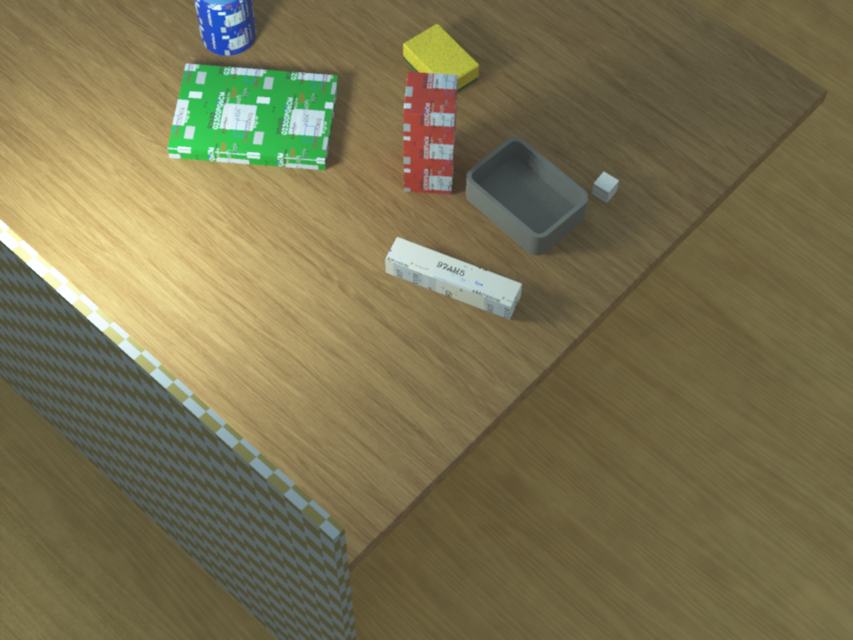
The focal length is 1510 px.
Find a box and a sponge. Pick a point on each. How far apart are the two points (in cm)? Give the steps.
Box: at (429, 132), depth ≈ 217.4 cm
Sponge: at (441, 56), depth ≈ 239.6 cm
Gap in the image plane ≈ 14.9 cm
Depth gap = 239.6 − 217.4 = 22.2 cm
Straight-line distance = √(gap in the image plane² + depth gap²) = √(14.9² + 22.2²) = 26.7 cm
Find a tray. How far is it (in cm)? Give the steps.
Location: (526, 196)
Edge pixels: (483, 158), (568, 232)
Apparent size = √((568 − 483)² + (232 − 158)²) = 113 px
True size ≈ 17.2 cm
Depth = focal length × true size / apparent size = 1510 × 17.2 / 113 = 229.8 cm
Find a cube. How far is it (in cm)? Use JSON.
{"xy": [605, 187], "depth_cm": 228.5}
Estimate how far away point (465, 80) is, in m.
2.393
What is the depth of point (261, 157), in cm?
231.6
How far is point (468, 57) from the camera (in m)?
2.394
